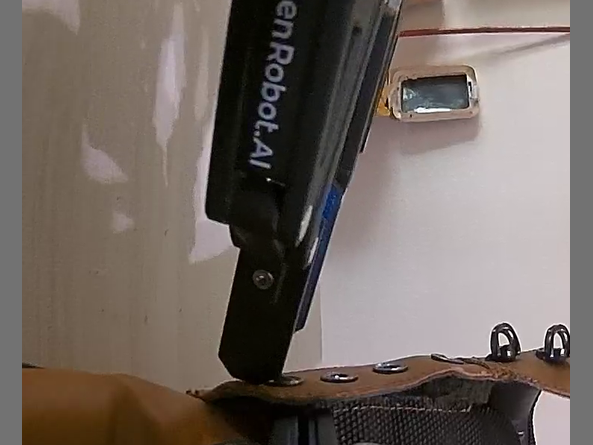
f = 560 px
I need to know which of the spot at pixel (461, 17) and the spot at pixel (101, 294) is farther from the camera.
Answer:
the spot at pixel (461, 17)
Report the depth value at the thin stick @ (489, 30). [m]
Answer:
around 1.71 m
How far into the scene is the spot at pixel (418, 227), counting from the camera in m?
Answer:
around 1.60 m
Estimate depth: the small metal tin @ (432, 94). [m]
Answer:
around 1.71 m
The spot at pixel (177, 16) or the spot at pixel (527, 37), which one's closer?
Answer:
the spot at pixel (177, 16)
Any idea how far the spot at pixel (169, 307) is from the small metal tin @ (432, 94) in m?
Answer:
around 1.61 m
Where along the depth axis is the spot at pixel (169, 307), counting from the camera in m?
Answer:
around 0.25 m
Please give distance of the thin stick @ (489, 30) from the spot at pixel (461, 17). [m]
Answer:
around 0.13 m
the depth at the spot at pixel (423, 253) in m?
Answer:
around 1.57 m
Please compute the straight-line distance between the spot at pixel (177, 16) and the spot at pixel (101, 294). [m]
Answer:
around 0.16 m
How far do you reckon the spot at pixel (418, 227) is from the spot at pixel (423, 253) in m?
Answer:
around 0.08 m
